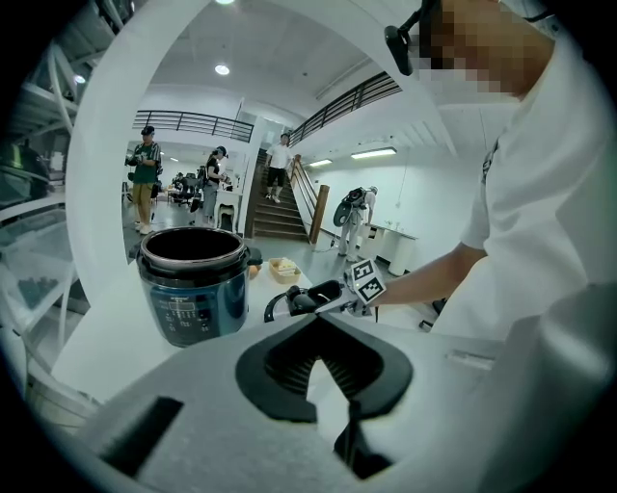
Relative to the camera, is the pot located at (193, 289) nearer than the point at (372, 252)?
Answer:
Yes.
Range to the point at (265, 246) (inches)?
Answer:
93.7 in.
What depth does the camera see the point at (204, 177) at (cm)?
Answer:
Looks like 203.6 cm.
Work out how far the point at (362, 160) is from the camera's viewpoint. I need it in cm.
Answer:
About 358.5 cm from the camera.
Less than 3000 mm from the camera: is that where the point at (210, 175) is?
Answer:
Yes.
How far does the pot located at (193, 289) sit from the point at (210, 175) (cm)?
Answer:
About 270.8 cm, straight-line.
